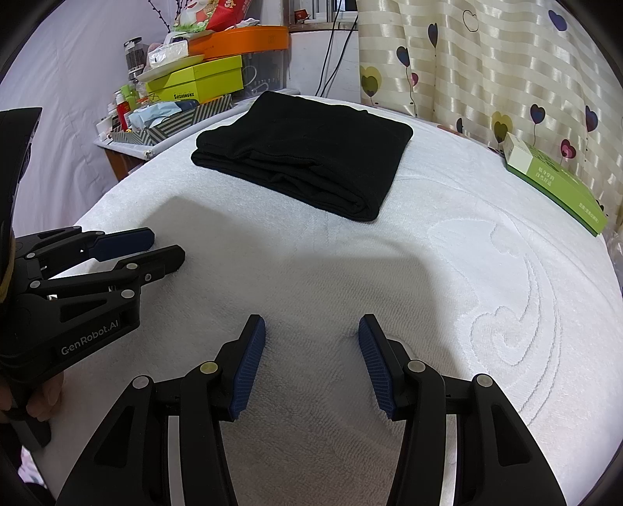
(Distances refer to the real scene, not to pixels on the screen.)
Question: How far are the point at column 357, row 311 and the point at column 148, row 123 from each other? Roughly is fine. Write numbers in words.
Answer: Twenty inches

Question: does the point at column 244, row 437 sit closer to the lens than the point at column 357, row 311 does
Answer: Yes

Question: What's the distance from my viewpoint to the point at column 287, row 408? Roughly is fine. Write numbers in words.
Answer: Four inches

